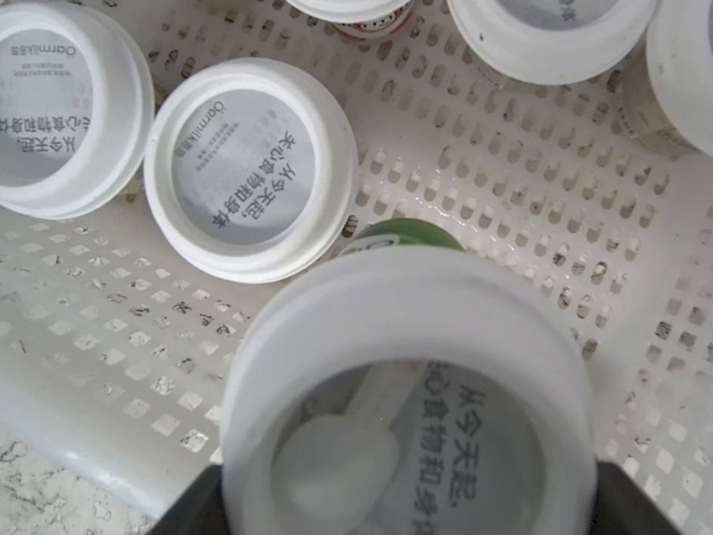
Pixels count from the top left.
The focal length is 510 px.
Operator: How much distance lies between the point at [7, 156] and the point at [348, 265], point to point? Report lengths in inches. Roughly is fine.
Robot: approximately 6 inches
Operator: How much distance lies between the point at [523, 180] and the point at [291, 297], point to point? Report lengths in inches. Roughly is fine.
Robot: approximately 7 inches
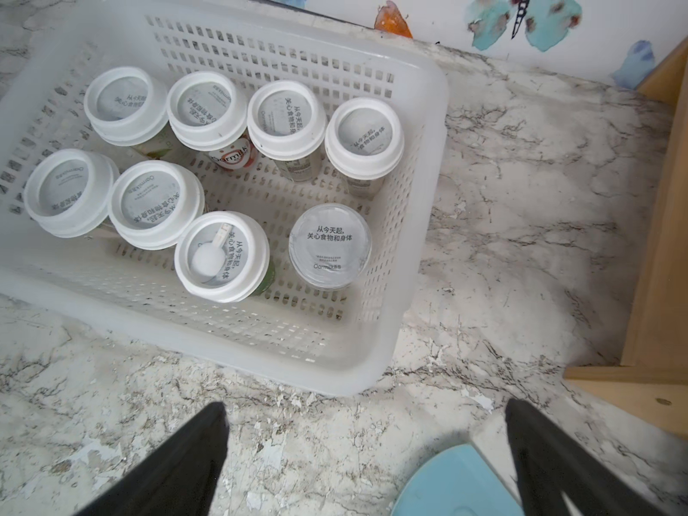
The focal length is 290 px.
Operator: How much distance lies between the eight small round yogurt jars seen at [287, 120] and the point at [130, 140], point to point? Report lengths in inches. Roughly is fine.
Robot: approximately 6 inches
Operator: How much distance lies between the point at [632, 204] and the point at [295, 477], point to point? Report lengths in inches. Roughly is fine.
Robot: approximately 18 inches
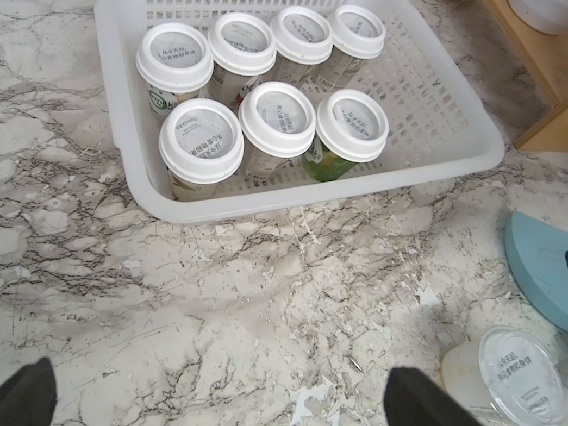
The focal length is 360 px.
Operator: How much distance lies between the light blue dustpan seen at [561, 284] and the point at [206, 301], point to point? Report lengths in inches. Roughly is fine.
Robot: approximately 15 inches
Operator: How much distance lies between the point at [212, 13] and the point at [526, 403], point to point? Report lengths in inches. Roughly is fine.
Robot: approximately 17 inches
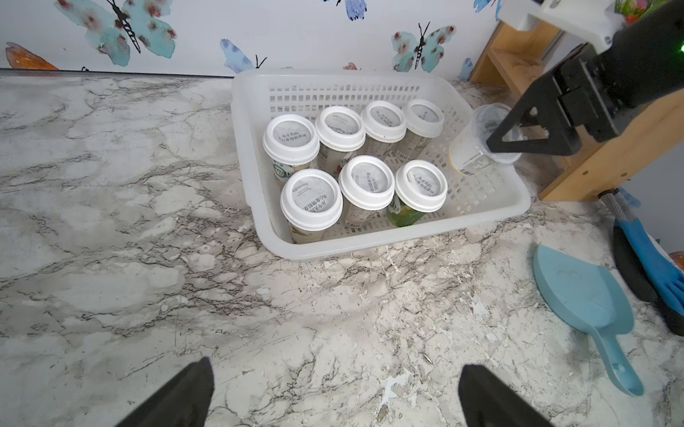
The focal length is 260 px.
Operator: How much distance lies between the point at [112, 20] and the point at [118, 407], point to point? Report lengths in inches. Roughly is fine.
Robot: approximately 20 inches
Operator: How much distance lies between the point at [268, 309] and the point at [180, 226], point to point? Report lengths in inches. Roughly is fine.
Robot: approximately 6 inches
